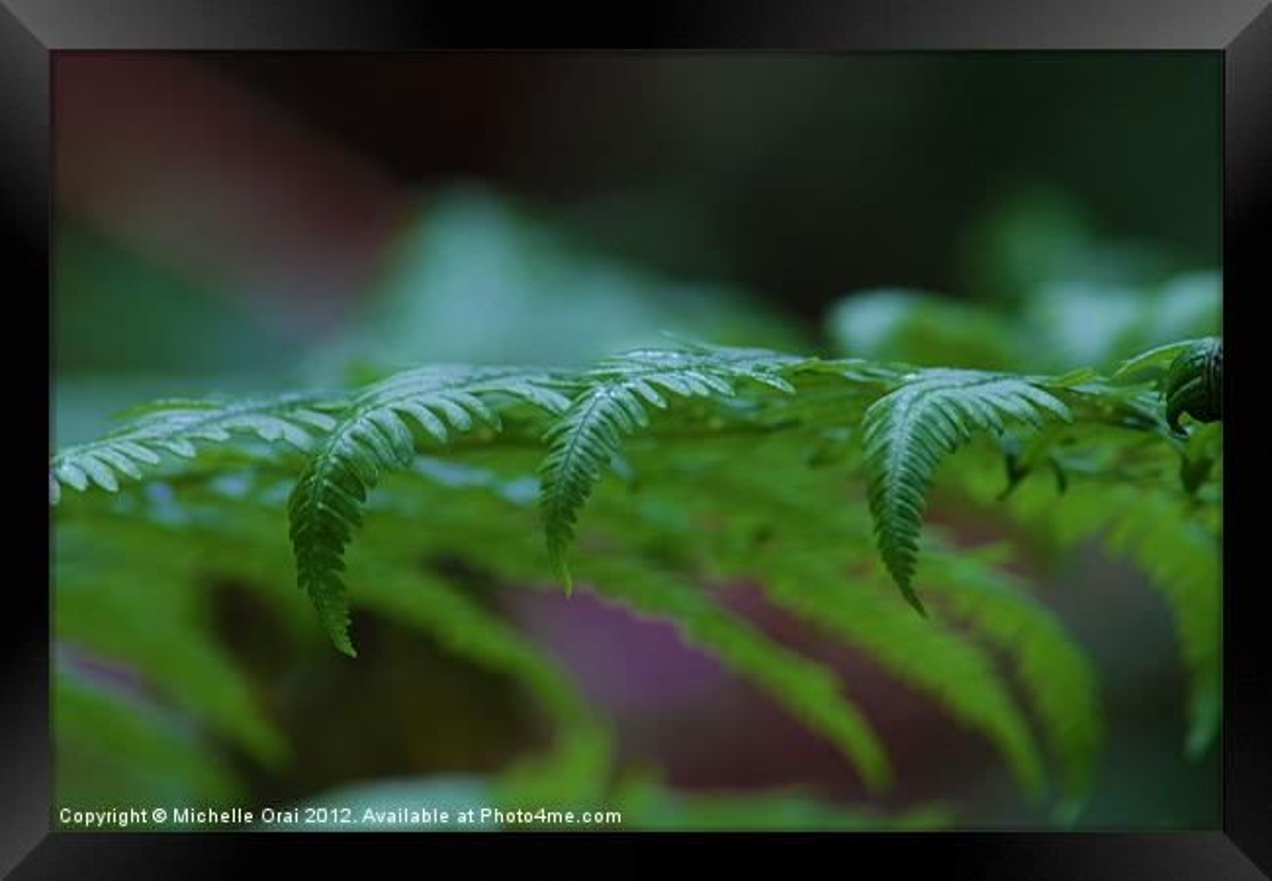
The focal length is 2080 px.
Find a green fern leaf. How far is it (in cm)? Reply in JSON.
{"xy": [750, 658], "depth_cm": 50.7}
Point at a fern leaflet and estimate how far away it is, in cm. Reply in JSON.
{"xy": [382, 453], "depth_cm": 38.3}
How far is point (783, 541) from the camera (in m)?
0.50
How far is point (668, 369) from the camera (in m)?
0.39
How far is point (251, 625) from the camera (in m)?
0.75
